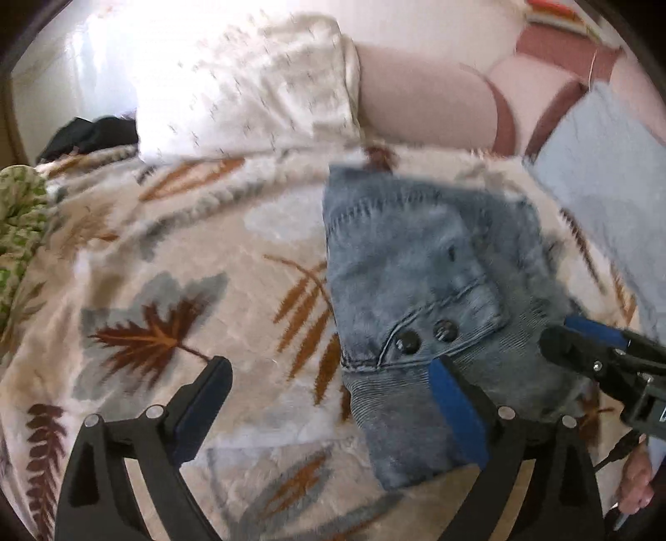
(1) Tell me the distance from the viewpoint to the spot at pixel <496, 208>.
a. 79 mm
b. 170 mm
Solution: b
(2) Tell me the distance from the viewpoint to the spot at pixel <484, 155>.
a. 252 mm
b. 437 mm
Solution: b
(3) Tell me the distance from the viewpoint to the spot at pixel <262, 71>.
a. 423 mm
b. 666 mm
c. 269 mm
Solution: c
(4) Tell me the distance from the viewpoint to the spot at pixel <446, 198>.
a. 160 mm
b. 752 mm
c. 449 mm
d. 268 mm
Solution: a
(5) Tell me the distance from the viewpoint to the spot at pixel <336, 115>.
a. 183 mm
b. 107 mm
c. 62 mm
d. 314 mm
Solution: d
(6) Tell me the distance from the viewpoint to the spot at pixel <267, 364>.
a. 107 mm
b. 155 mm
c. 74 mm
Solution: b
